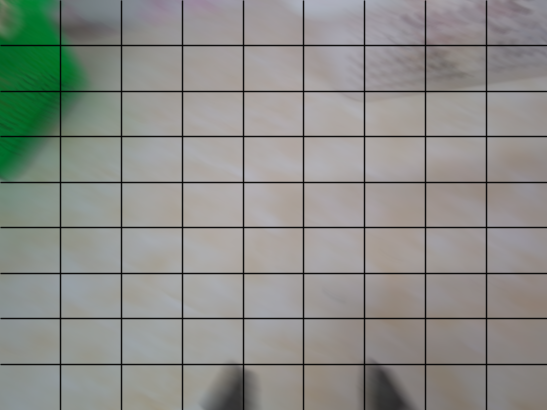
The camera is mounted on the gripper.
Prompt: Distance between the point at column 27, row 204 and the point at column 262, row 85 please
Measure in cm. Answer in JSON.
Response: {"estimate_cm": 27.6}

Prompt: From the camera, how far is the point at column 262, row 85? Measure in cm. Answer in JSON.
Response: {"estimate_cm": 35.8}

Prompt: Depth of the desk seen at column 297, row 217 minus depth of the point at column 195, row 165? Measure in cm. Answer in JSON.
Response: {"estimate_cm": -6.5}

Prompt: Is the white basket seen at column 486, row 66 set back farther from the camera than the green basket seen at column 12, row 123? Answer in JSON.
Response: {"estimate": false}

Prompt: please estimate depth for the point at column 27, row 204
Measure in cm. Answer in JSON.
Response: {"estimate_cm": 35.1}

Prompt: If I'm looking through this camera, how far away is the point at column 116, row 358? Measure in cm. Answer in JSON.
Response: {"estimate_cm": 23.2}

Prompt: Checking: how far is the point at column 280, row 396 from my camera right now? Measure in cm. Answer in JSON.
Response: {"estimate_cm": 18.8}

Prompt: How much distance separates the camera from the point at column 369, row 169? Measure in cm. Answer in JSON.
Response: {"estimate_cm": 25.7}

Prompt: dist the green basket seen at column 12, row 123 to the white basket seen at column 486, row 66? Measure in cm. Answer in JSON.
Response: {"estimate_cm": 49.7}

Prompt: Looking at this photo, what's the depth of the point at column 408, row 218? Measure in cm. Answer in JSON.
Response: {"estimate_cm": 22.4}

